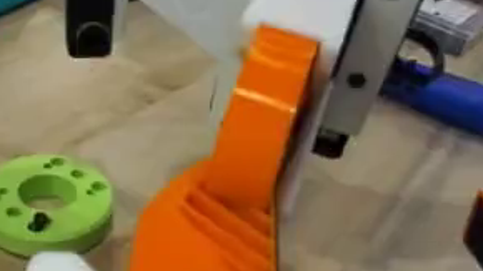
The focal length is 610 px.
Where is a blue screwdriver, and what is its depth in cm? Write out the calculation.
Location: (468, 105)
Edge pixels: (456, 125), (472, 81)
Span in the image = √((472 − 456)² + (125 − 81)²) = 47 px
Actual span ≈ 4.5 cm
Depth = focal length × actual span ÷ span in the image = 610 × 4.5 ÷ 47 = 58.4 cm
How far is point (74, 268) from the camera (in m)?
0.122
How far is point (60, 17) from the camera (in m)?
0.666
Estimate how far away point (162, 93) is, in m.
0.571
